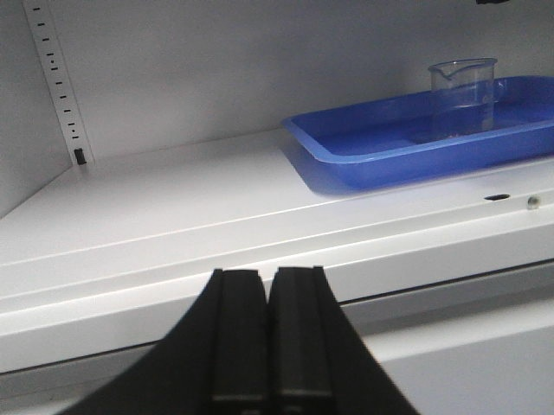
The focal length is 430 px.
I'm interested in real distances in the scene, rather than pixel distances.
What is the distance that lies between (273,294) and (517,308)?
0.757 feet

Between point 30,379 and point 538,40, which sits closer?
point 30,379

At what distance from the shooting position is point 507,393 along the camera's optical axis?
26.9 centimetres

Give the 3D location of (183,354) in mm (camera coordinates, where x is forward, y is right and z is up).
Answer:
(76, -15, -29)

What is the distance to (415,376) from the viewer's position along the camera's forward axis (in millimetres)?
261

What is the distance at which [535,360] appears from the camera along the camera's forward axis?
26.6 cm

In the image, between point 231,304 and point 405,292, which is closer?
point 231,304

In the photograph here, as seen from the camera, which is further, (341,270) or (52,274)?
(52,274)

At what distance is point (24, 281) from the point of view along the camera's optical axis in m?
0.275

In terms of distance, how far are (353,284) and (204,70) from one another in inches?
18.06

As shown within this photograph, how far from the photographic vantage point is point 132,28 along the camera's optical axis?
0.591m

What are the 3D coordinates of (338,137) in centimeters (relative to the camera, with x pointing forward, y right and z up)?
(51.5, 8.4, 6.2)

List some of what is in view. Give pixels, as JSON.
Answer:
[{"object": "beaker", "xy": [463, 97]}]

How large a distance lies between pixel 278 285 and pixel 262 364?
0.026 meters

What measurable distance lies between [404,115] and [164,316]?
0.415 m

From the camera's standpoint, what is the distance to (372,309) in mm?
253

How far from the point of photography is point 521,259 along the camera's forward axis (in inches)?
9.98

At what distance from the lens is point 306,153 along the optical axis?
47.4cm
